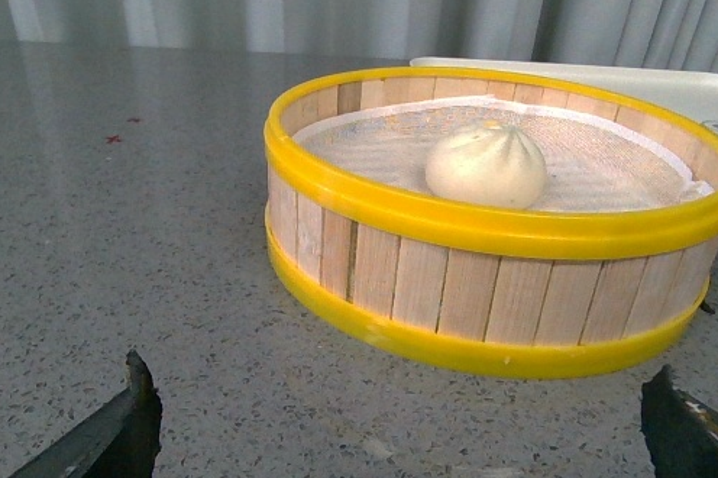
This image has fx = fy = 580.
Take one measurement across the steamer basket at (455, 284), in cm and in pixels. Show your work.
Actual span ≈ 18.0 cm
Edge pixels: (270, 195), (716, 250)
Apparent span = √((716 − 270)² + (250 − 195)²) = 449 px
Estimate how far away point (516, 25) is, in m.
0.694
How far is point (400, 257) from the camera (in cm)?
20.5
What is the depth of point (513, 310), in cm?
20.3
